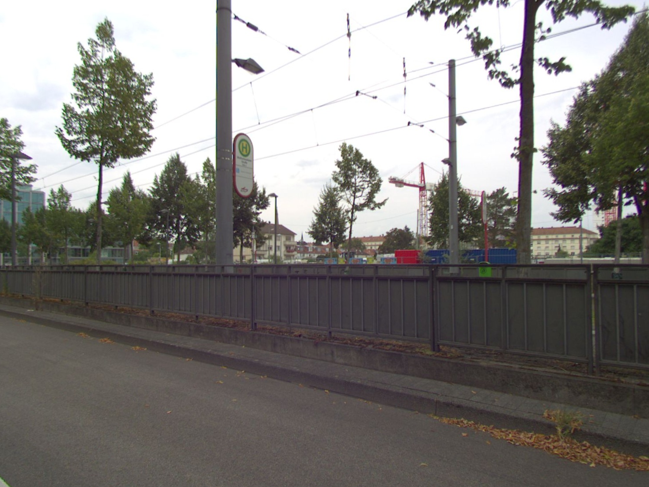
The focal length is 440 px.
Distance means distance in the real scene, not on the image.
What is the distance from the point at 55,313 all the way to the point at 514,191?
35.1 feet

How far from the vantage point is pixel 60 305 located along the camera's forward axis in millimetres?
10640

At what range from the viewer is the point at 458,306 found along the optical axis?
476cm

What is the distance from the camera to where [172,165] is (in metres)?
46.7

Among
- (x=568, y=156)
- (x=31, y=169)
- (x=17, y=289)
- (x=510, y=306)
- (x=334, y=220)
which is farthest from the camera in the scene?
(x=334, y=220)

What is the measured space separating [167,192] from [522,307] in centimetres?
4580

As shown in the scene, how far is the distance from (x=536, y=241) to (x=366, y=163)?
15.3 metres

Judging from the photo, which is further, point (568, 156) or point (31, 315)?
point (568, 156)

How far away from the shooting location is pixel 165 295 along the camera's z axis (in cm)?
796

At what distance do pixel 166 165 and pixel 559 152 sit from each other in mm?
37538

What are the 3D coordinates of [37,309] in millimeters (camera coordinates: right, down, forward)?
(-7790, 1728, 11326)

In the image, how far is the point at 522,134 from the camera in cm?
486

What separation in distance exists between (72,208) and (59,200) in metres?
1.39

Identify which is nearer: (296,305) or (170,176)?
(296,305)

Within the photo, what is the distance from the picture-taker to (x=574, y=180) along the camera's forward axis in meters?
23.2

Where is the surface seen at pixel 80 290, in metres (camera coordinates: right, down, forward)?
(-5.88, 1.10, 10.15)

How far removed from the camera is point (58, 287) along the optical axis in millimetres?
10928

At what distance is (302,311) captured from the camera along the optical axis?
19.5 feet

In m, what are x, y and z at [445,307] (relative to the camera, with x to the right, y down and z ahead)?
(1.28, 0.67, 4.82)

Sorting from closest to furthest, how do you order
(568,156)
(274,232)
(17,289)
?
(17,289) < (274,232) < (568,156)

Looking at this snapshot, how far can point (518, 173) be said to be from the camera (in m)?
4.84

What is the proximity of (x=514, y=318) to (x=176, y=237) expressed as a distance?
46434mm

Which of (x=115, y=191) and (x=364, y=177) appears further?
(x=115, y=191)
